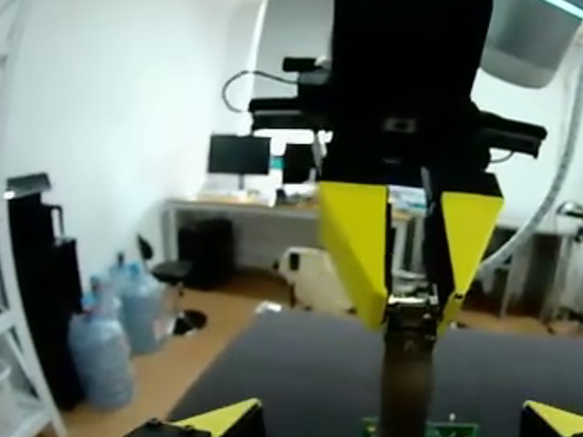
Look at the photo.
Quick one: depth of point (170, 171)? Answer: Somewhere near 2.70 meters.
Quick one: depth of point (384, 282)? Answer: Somewhere near 0.11 meters.
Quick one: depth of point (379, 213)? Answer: Somewhere near 0.13 meters.
